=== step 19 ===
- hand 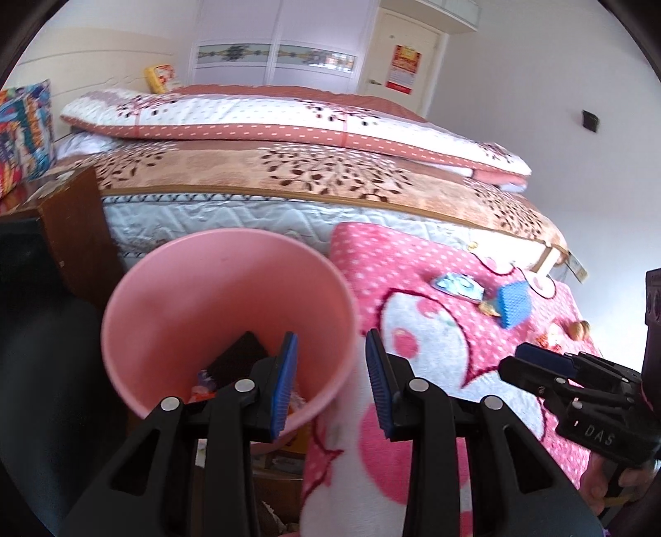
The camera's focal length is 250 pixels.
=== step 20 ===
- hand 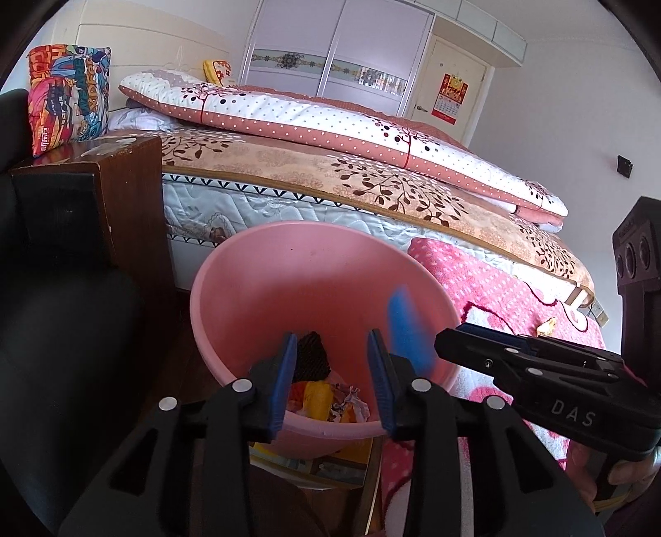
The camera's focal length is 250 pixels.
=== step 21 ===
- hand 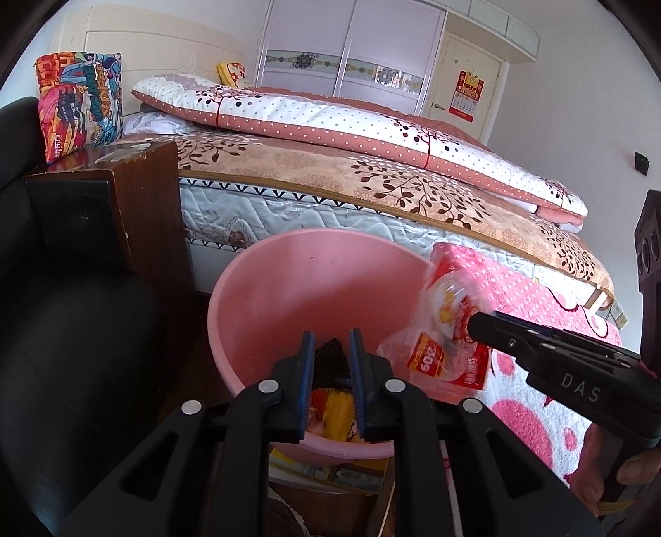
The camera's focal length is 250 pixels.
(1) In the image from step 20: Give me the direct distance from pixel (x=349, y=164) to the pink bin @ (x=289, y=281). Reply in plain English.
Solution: Measured in 3D, the distance from pixel (x=349, y=164) to the pink bin @ (x=289, y=281) is 16.1 inches.
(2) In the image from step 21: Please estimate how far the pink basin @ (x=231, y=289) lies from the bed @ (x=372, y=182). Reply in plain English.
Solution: The straight-line distance between the pink basin @ (x=231, y=289) and the bed @ (x=372, y=182) is 16.4 inches.
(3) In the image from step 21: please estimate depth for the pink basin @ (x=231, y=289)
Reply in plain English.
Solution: Seen from the camera, the pink basin @ (x=231, y=289) lies at a depth of 7.4 inches.
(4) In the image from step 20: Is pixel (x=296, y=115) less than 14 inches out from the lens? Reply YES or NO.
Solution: NO
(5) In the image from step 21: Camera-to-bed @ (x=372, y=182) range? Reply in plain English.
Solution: The distance from the camera to the bed @ (x=372, y=182) comes out to 20.1 inches.
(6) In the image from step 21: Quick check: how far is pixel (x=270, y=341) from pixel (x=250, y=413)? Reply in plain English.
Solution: Measured in 3D, the distance from pixel (x=270, y=341) to pixel (x=250, y=413) is 9.0 inches.
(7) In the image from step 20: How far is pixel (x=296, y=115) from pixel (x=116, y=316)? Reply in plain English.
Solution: A string stretched from pixel (x=296, y=115) to pixel (x=116, y=316) would measure 25.4 inches.
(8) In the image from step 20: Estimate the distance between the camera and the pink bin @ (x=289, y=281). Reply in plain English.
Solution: The camera is separated from the pink bin @ (x=289, y=281) by 11.9 inches.
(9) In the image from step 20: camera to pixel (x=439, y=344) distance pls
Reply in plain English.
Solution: From the lens, pixel (x=439, y=344) is about 5.4 inches away.
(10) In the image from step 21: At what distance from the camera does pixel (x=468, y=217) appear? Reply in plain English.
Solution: The depth at pixel (x=468, y=217) is 19.9 inches.
